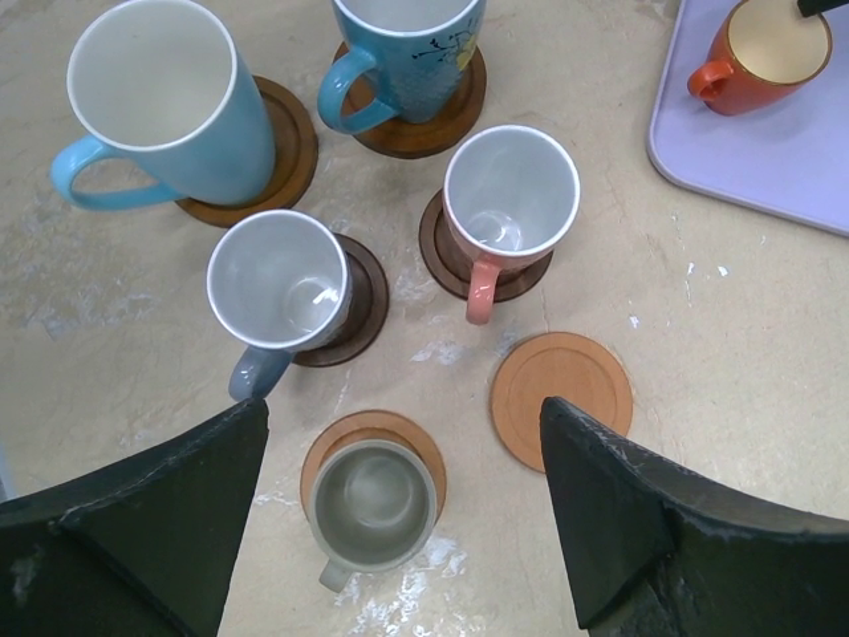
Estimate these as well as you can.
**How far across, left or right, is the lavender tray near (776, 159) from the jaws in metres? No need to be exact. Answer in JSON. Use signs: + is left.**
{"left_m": -0.25}

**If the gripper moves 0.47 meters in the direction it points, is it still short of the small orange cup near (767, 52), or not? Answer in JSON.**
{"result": false}

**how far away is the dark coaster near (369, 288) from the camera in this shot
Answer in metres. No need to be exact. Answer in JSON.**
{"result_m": 0.34}

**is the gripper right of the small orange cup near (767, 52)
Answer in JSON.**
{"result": false}

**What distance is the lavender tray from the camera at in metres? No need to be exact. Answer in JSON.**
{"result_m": 0.36}

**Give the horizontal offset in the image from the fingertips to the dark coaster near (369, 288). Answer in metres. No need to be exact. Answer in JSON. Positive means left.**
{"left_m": 0.03}

